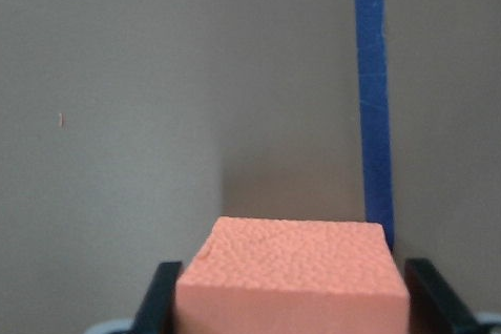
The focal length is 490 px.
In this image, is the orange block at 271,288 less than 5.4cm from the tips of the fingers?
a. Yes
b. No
a

